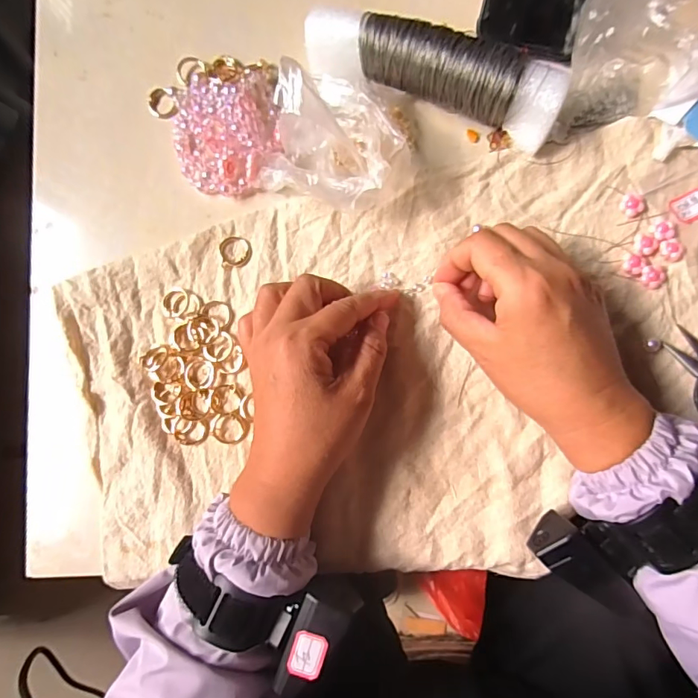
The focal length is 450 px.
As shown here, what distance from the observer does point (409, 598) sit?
0.761 metres

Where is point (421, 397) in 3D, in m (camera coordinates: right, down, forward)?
(0.051, 0.034, 0.305)

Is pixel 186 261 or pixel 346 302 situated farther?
pixel 186 261

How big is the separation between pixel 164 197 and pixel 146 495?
222 millimetres

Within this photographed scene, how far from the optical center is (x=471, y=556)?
285 millimetres

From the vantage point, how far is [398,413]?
11.91 inches

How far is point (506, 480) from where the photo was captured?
11.30 inches

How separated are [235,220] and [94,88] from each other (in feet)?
0.538

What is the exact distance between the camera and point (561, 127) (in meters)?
0.325

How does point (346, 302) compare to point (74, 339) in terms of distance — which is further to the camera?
point (74, 339)

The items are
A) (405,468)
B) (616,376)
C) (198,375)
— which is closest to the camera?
(616,376)

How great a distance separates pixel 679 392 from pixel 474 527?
0.165 metres

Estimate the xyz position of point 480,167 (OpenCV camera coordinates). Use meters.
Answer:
(0.095, -0.128, 0.325)

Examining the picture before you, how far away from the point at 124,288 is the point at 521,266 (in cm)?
27.8

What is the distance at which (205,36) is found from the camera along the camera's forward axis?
0.378 metres

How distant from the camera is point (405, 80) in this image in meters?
0.321

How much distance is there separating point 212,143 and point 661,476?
0.356 metres

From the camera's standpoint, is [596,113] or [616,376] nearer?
[616,376]

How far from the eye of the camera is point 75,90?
385 millimetres

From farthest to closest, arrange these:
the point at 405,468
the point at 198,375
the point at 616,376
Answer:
the point at 198,375, the point at 405,468, the point at 616,376

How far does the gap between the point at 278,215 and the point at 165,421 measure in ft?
0.558

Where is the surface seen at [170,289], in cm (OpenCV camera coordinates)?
(-13.0, -4.2, 34.4)

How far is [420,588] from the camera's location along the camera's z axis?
29.39 inches
